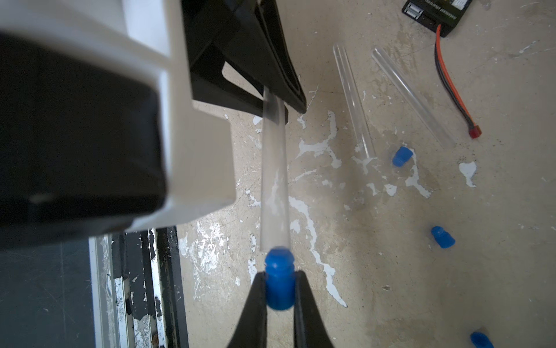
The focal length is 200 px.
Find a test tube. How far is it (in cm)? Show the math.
Pixel: (363, 139)
Edge pixels: (338, 43), (367, 157)
Span in the image = √((367 − 338)² + (157 − 43)²) = 118 px
Real span ≈ 15.0 cm
Distance from the camera = focal length × real span ÷ span in the image = 200 × 15.0 ÷ 118 = 25.4 cm
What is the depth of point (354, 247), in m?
0.241
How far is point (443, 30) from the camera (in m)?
0.252
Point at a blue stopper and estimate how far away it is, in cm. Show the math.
Pixel: (281, 271)
Edge pixels: (266, 279), (295, 278)
Span in the image = √((295 − 266)² + (279 − 278)²) = 29 px
Real span ≈ 1.3 cm
Distance from the camera = focal length × real span ÷ span in the image = 200 × 1.3 ÷ 29 = 9.0 cm
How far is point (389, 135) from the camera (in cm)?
25.1
